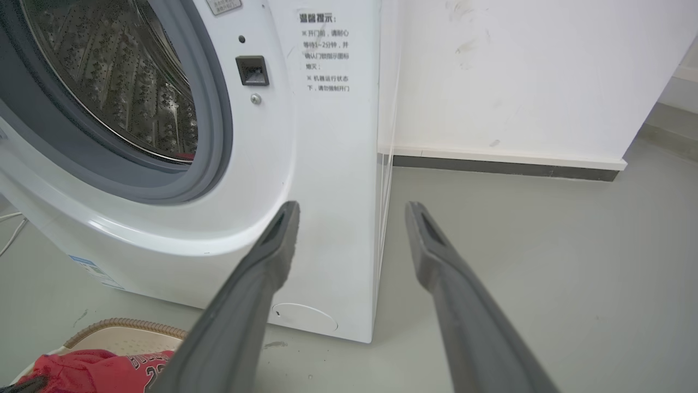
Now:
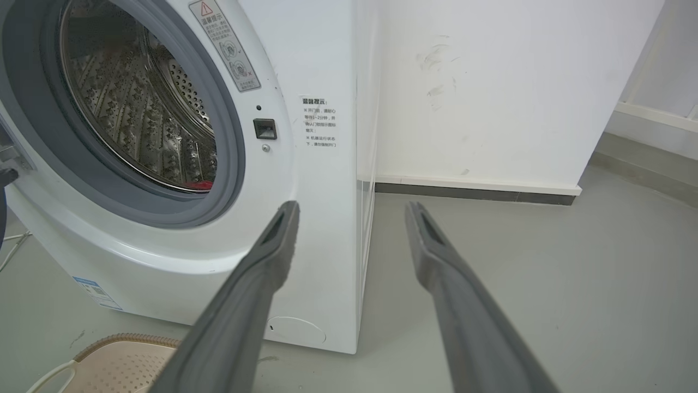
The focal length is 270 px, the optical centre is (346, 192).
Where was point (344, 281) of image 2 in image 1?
[359, 269]
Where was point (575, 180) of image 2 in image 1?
[619, 154]
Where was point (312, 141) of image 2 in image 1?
[315, 83]
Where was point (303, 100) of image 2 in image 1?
[300, 17]
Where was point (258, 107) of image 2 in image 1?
[241, 38]
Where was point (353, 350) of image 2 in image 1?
[368, 339]
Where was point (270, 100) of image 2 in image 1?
[256, 25]
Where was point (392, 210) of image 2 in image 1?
[411, 186]
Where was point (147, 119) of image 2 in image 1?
[139, 83]
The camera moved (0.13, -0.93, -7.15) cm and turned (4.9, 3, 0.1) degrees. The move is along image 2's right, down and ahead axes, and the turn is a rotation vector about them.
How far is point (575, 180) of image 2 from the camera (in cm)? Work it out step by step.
Same point in image 1: (619, 154)
Lens distortion: too large to triangulate
Depth by eye ≈ 84.5 cm
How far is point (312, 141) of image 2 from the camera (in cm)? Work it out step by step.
Same point in image 1: (315, 83)
Lens distortion: small
With the camera's turn undone = (315, 83) rotated by (-4.9, -3, -0.1) degrees = (302, 108)
Shift in y = 108 − 141 = -33 px
Pixels from centre = 108 − 192 = -84 px
Depth = (focal length × move down − pixels from centre × move ahead) / shift = (270 × (-0.93) − (-84) × (-7.15)) / (-33) = (-251.1 − 600.6) / (-33) = -851.7 / (-33) = 25.8 cm
